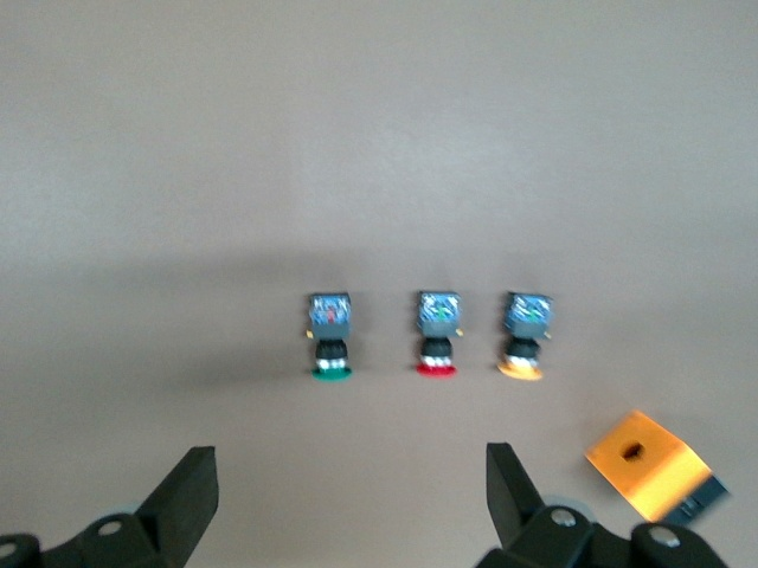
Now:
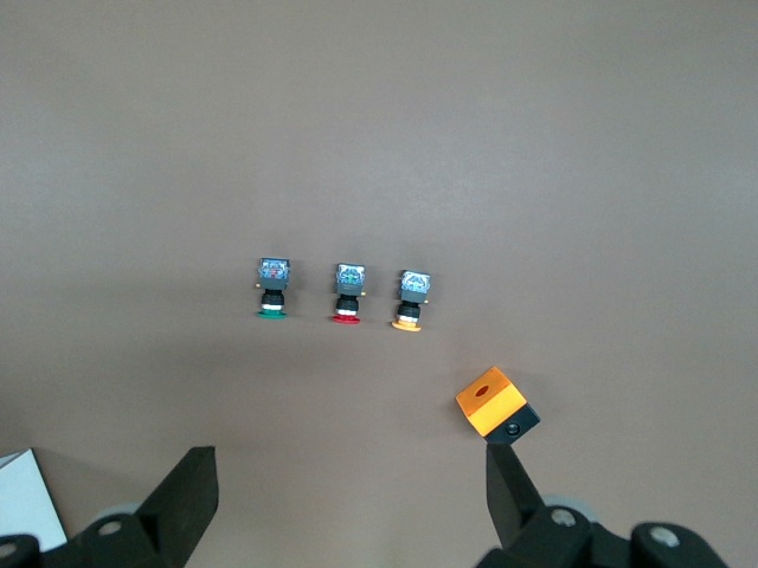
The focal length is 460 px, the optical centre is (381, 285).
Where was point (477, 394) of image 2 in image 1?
[626, 456]
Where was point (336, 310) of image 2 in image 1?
[422, 357]
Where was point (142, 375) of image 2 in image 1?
[159, 467]
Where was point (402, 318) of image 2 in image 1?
[513, 361]
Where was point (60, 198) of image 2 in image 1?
[15, 234]
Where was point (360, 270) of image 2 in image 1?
[454, 301]
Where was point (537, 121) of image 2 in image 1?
[689, 61]
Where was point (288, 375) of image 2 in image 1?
[358, 448]
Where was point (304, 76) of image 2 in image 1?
[351, 23]
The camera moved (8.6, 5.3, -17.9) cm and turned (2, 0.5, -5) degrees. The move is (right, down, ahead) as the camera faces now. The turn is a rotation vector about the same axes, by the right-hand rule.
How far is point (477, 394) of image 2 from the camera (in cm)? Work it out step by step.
Same point in image 1: (626, 456)
Lens distortion: small
Without the rotation = (626, 456) rotated by (-2, -0.5, 5) degrees = (608, 495)
Parallax in x = 608 - 477 = 131 px
Pixels from centre = 608 - 381 = 227 px
Depth = (focal length × move right - pixels from centre × move ahead) / parallax = (460 × 8.6 - 227 × (-17.9)) / 131 = (3956 - (-4063.3)) / 131 = 8019.3 / 131 = 61.2 cm
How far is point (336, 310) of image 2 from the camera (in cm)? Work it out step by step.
Same point in image 1: (422, 357)
Lens distortion: small
Without the rotation = (422, 357) rotated by (-2, -0.5, 5) degrees = (411, 377)
Parallax in x = 411 - 336 = 75 px
Pixels from centre = 411 - 381 = 30 px
Depth = (focal length × move right - pixels from centre × move ahead) / parallax = (460 × 8.6 - 30 × (-17.9)) / 75 = (3956 - (-537)) / 75 = 4493 / 75 = 59.9 cm
